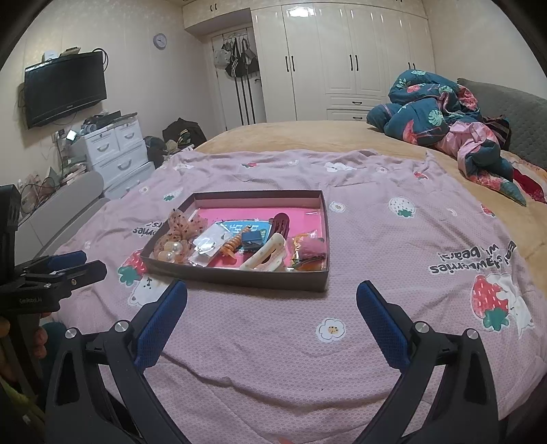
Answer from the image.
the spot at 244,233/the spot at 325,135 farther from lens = spot at 325,135
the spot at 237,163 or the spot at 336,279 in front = spot at 336,279
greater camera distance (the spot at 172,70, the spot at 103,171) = spot at 172,70
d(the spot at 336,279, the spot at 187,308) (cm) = 21
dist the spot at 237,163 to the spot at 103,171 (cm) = 110
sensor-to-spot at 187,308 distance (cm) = 26
